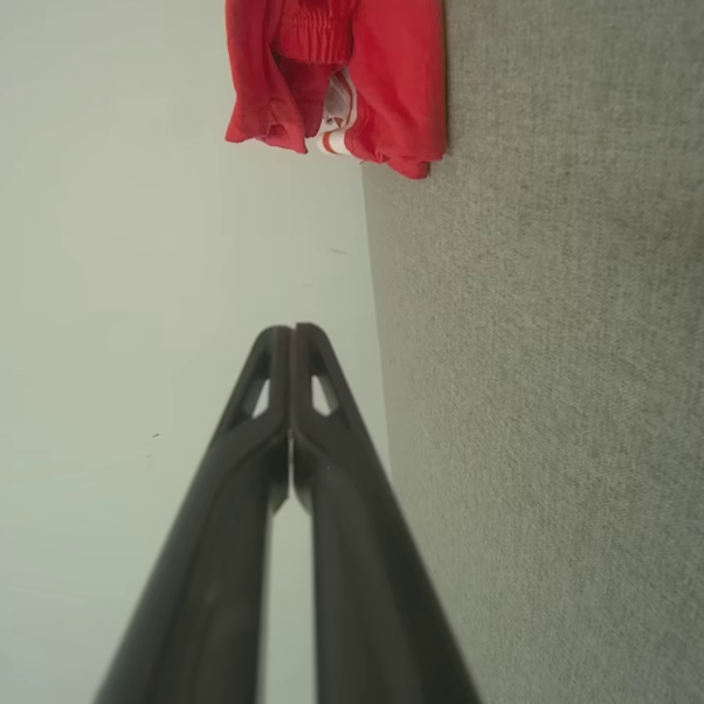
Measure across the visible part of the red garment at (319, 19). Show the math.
Physical size ≈ 7.4 cm
Endpoints: (226, 21), (440, 18)
Size in pixels = √((440 - 226)² + (21 - 18)²) = 214 px
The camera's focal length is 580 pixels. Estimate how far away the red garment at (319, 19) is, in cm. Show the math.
Distance = focal length × physical size / size in pixels = 580 × 7.4 / 214 = 20.1 cm
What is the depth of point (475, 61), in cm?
17.8
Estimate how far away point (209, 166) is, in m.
0.521
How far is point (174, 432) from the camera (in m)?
0.628
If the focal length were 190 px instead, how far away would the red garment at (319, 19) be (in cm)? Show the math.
Distance = focal length × physical size / size in pixels = 190 × 7.4 / 214 = 6.6 cm
